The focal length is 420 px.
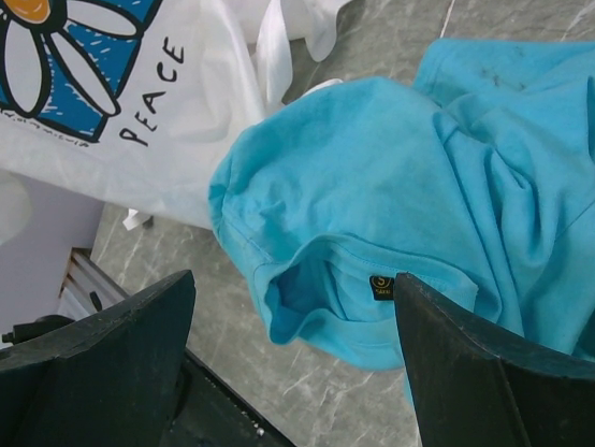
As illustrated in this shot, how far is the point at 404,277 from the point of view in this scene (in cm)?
13.4

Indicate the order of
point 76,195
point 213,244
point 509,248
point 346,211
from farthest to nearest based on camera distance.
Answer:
1. point 76,195
2. point 213,244
3. point 346,211
4. point 509,248

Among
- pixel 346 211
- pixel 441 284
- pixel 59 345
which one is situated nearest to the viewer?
pixel 59 345

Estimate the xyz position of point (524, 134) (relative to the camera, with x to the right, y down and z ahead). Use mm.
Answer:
(115, -45, 210)

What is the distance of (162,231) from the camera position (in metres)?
0.554

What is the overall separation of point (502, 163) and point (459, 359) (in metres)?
0.160

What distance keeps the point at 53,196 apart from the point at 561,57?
2.300 feet

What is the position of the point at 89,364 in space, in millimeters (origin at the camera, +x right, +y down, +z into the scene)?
(-39, 27, 80)

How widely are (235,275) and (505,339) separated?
1.235 feet

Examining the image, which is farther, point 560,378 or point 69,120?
point 69,120

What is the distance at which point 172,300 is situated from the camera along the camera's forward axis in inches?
4.91

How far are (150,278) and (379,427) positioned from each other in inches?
14.34

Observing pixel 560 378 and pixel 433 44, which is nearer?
pixel 560 378

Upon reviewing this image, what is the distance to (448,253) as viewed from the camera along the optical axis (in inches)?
9.40

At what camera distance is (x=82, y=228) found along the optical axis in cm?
73.0

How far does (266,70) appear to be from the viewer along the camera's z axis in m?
0.383

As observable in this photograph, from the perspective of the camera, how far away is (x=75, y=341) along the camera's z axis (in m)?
0.084

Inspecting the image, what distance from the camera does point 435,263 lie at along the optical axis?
0.244m

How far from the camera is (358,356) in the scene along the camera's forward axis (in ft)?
1.029

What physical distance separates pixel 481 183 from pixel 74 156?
0.328 m

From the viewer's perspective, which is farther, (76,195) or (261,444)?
(76,195)

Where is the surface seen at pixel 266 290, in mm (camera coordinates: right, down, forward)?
(-21, 48, 299)

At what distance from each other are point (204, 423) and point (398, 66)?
15.58 inches
